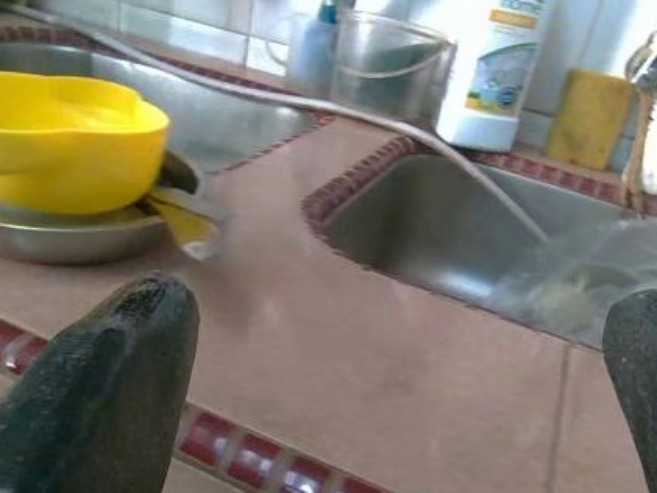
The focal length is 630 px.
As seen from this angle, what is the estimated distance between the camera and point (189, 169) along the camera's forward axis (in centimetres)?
35.5

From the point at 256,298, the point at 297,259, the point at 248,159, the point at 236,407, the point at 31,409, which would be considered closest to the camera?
the point at 31,409

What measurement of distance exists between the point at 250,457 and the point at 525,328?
17.2 centimetres

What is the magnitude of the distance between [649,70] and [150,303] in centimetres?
58.8

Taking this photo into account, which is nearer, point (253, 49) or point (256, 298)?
point (256, 298)

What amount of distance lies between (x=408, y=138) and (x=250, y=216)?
290 mm

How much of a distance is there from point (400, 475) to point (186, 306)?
5.80 inches

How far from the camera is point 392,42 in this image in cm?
61.5

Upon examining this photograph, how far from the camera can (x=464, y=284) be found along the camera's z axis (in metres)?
0.68

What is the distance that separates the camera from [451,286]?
26.80 inches

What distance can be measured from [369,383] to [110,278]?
0.435ft

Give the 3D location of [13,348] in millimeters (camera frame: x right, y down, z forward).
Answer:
(-122, 40, 245)

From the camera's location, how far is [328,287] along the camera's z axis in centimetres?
32.6

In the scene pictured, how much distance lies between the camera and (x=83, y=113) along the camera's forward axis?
1.210ft

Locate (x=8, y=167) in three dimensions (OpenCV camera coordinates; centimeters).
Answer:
(-13.0, -3.2, 25.9)

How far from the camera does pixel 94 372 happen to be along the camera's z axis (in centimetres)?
6.8

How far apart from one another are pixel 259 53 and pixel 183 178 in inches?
18.86

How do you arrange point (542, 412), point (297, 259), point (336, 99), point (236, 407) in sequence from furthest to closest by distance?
point (336, 99), point (297, 259), point (542, 412), point (236, 407)

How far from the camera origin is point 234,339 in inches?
10.69

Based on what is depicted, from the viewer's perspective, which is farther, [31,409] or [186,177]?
[186,177]

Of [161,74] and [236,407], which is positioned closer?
[236,407]

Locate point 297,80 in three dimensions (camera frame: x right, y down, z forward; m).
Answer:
(-0.034, -0.186, 0.712)

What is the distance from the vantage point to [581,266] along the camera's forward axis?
0.63m
